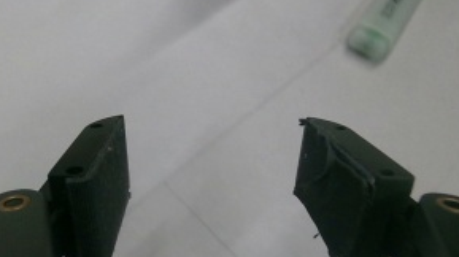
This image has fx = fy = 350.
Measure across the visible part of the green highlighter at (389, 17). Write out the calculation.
Actual size ≈ 2.4 cm
Opposite edges: (370, 6), (404, 26)
Size in pixels = √((404 − 370)² + (26 − 6)²) = 39 px
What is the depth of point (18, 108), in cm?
17.3
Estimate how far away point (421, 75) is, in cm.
20.2
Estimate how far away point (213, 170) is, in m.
0.166
